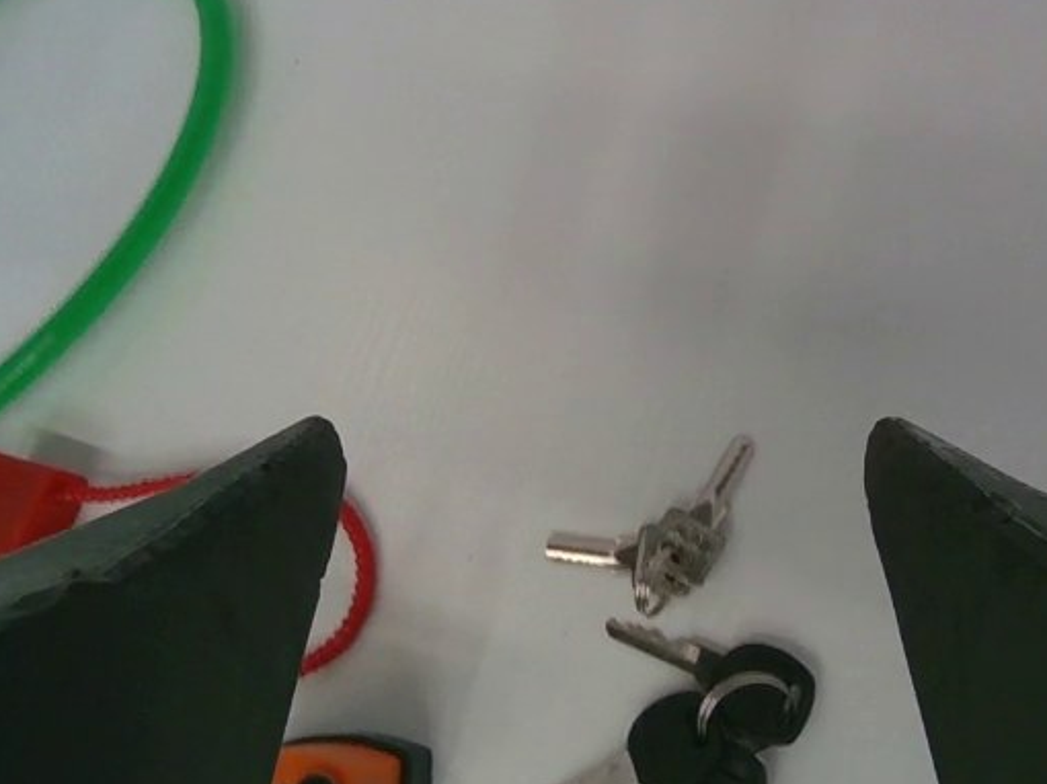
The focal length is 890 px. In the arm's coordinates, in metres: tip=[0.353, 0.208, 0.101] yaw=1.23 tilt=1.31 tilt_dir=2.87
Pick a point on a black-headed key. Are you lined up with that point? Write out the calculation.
Black-headed key: at (762, 713)
Where the gripper would land, going straight down: (690, 539)
Gap right in the picture ~ 0.016 m
Gap up in the picture ~ -0.042 m
Picture right, in the arm's axes = (cos(yaw), sin(yaw)) = (cos(1.23), sin(1.23)) = (0.334, 0.942)
Picture up, in the arm's axes = (-sin(yaw), cos(yaw)) = (-0.942, 0.334)
Move = gap right * picture right + gap up * picture up = 0.016 * (0.334, 0.942) + (-0.042) * (-0.942, 0.334) = (0.045, 0.001) m
Goal = tip + move = (0.353, 0.208) + (0.045, 0.001) = (0.398, 0.209) m
Distance to move = sqrt(0.045**2 + 0.001**2) = 0.045 m
Lined up (within 0.02 m)? 0.045 >= 0.02, so no
